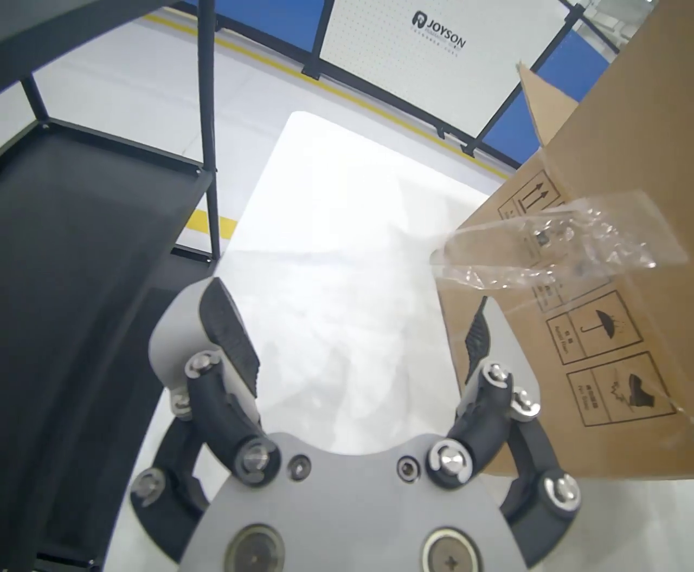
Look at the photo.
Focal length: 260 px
1. In this picture, how far from the camera is the surface at (415, 37)? Measure in meters. Leave out the unit.
1.701
2. Check: the rack at (82, 244) nearer than 0.26 m to camera? Reply YES or NO.
NO.
3. Determine the distance from the rack at (82, 244) to the surface at (130, 419). Measure in meters. Leave out the unit.
0.400
4. For this image, is the camera closer to the surface at (571, 198) or not, when compared with the surface at (162, 305)? Reply YES or NO.
YES.
